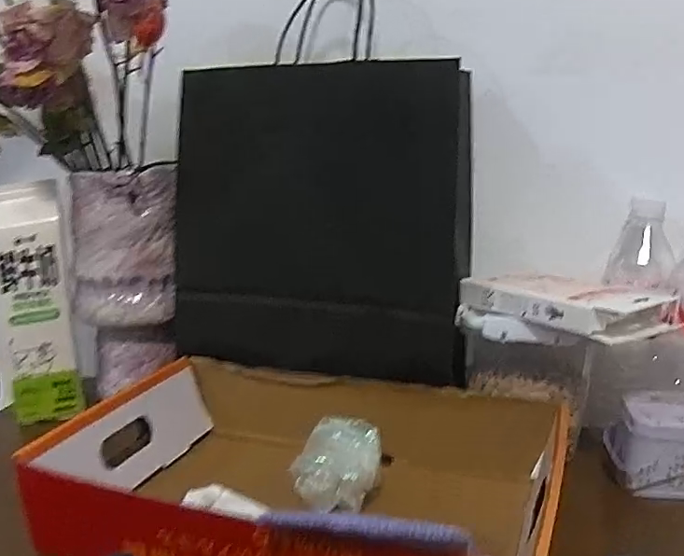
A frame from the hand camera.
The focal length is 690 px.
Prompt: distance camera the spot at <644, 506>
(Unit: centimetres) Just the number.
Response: 47.5

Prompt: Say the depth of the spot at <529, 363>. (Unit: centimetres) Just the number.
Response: 54.6

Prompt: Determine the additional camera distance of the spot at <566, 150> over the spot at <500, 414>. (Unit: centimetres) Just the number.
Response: 8.7

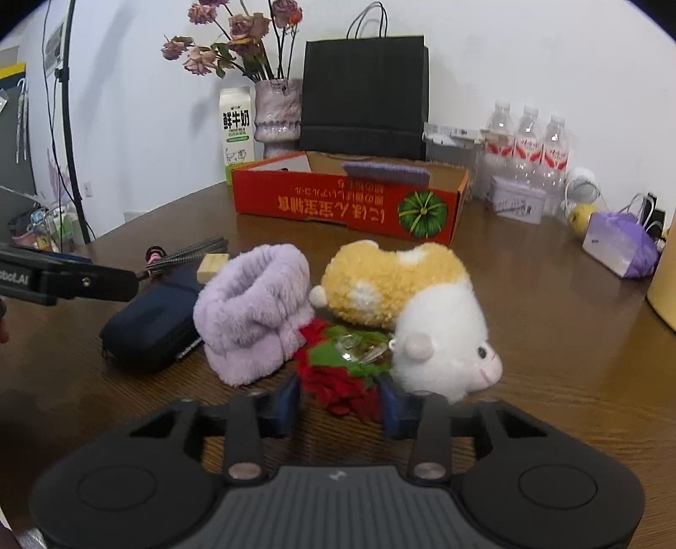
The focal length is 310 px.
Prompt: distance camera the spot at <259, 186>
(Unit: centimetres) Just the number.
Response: 41.9

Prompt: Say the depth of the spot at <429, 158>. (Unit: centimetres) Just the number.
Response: 54.4

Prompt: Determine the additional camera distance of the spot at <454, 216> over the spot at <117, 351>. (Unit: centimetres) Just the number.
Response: 15.4

